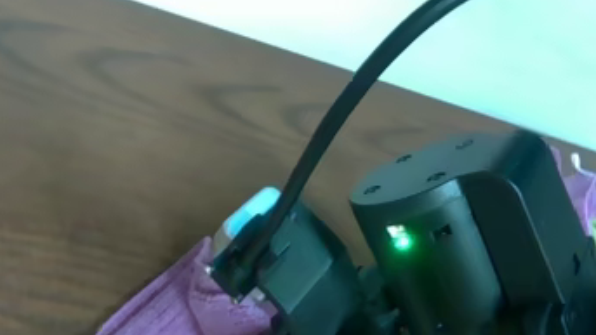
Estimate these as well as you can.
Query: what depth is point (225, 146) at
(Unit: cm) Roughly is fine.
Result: about 55 cm
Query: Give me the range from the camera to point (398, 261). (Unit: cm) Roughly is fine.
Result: about 19 cm
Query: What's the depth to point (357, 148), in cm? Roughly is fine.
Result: about 64 cm
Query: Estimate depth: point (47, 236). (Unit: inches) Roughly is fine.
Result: about 16 in
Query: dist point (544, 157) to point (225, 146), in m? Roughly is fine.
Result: about 0.39 m
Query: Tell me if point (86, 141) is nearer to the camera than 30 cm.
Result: no
